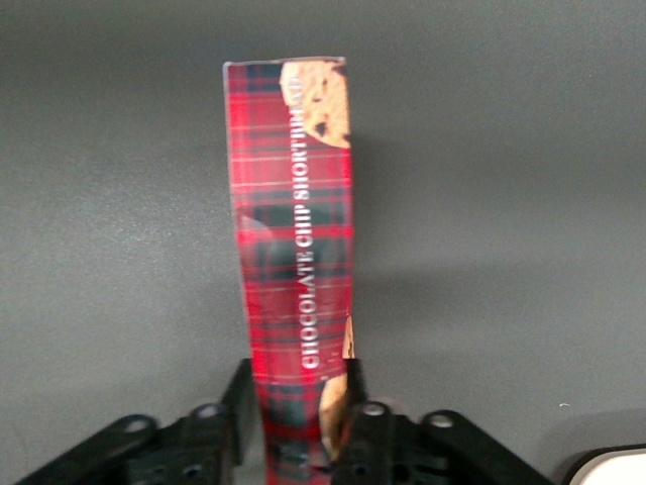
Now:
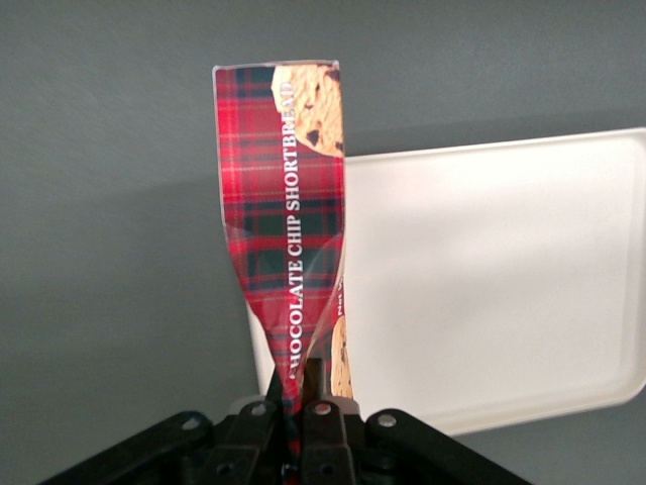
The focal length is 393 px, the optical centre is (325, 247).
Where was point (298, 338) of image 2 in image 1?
moved
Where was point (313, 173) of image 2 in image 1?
moved
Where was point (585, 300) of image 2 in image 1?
out of view
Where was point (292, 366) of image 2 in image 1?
moved
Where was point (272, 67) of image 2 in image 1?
moved
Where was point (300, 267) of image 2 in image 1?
moved
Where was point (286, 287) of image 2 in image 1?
moved
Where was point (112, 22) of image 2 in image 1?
[436, 266]
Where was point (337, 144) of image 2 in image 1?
moved
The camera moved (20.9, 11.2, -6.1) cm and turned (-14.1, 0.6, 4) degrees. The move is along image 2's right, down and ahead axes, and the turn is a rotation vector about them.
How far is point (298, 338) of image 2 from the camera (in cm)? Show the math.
In image 1: it moved, so can't triangulate
Depth ≈ 11.4 cm
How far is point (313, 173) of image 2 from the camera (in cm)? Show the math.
In image 1: it moved, so can't triangulate
Depth ≈ 11.3 cm
